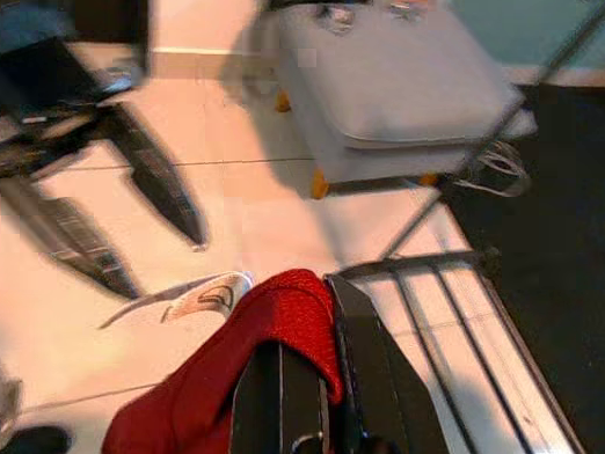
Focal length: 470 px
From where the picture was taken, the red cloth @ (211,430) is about 3.2 inches away.
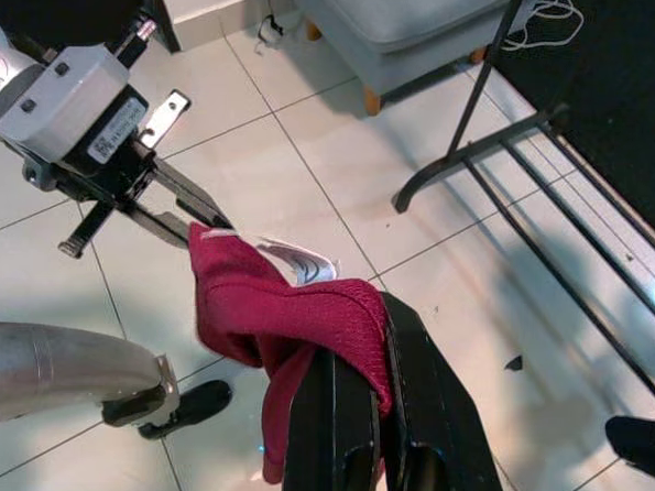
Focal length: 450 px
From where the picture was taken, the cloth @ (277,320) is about 3.4 inches away.
